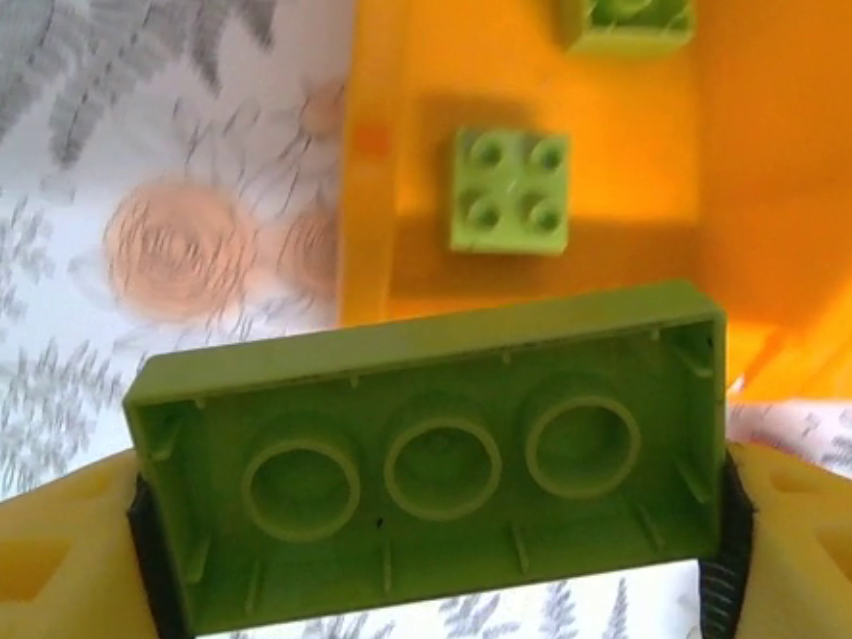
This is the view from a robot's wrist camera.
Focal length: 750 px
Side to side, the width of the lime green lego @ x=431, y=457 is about 1.2 inches.
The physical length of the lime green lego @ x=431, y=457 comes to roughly 2.5 inches.
